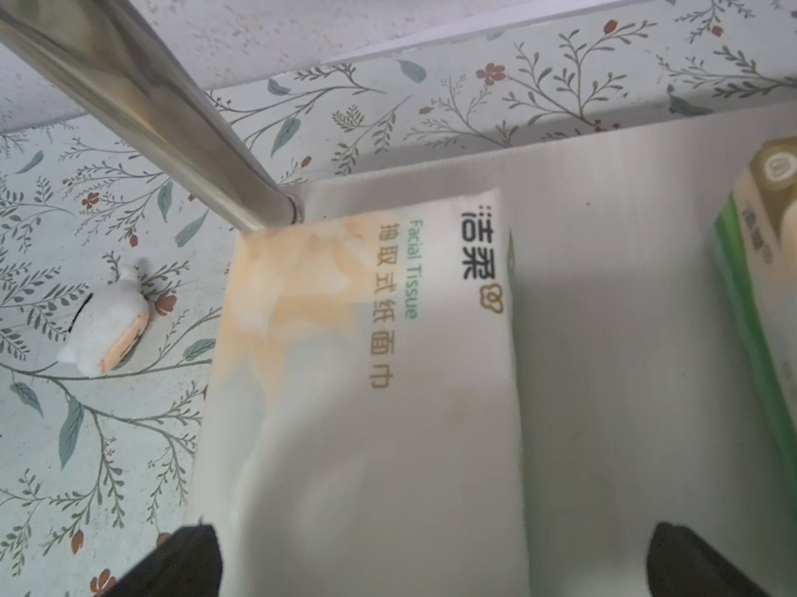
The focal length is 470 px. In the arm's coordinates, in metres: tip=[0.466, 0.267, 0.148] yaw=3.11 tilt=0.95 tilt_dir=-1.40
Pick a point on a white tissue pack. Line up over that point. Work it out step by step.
White tissue pack: at (357, 465)
Spot straight below the gripper: (442, 556)
Error right in the picture ≈ -0.020 m
Error up in the picture ≈ 0.018 m
Picture right, in the arm's axes = (cos(yaw), sin(yaw)) = (cos(3.11), sin(3.11)) = (-1.000, 0.032)
Picture up, in the arm's axes = (-sin(yaw), cos(yaw)) = (-0.032, -1.000)
Move = error right × picture right + error up × picture up = -0.020 × (-1.000, 0.032) + 0.018 × (-0.032, -1.000) = (0.019, -0.019) m
Target = tip + move = (0.466, 0.267) + (0.019, -0.019) = (0.485, 0.248) m
Distance to move = √(0.019² + (-0.019)²) = 0.027 m
Lined up before the move (within 0.02 m)? 0.027 ≥ 0.02, so no
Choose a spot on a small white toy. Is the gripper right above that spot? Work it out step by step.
Small white toy: at (107, 326)
Spot straight below the gripper: (442, 556)
Error right in the picture ≈ -0.232 m
Error up in the picture ≈ 0.110 m
Picture right, in the arm's axes = (cos(yaw), sin(yaw)) = (cos(3.11), sin(3.11)) = (-1.000, 0.032)
Picture up, in the arm's axes = (-sin(yaw), cos(yaw)) = (-0.032, -1.000)
Move = error right × picture right + error up × picture up = -0.232 × (-1.000, 0.032) + 0.110 × (-0.032, -1.000) = (0.228, -0.117) m
Target = tip + move = (0.466, 0.267) + (0.228, -0.117) = (0.694, 0.150) m
Distance to move = √(0.228² + (-0.117)²) = 0.256 m
Lined up (within 0.02 m)? 0.256 ≥ 0.02, so no
